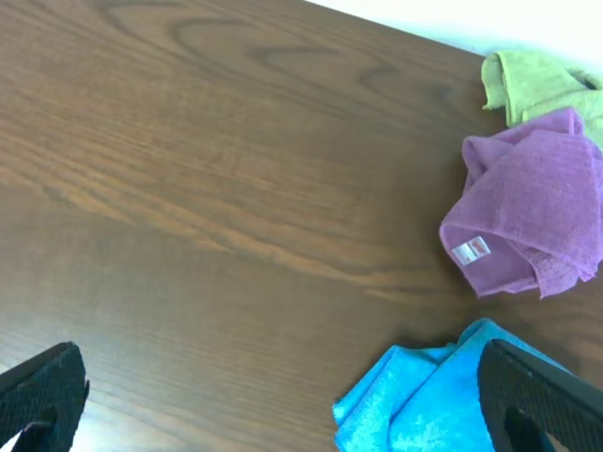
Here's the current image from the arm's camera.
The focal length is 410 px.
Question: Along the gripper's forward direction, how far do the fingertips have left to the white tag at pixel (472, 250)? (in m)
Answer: 0.303 metres ahead.

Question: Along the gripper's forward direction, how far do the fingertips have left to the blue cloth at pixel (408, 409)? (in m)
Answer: 0.180 metres ahead.

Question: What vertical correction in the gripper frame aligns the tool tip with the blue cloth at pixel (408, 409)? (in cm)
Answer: It's 21.9 centimetres down.

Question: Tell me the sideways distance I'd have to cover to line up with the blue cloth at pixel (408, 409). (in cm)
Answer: Approximately 11.4 centimetres right.

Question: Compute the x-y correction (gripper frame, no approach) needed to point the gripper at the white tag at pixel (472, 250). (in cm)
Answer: Move 20.4 centimetres right and 12.9 centimetres down.

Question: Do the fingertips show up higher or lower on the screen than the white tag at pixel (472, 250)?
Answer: In the frame, the fingertips appear lower than the white tag at pixel (472, 250).

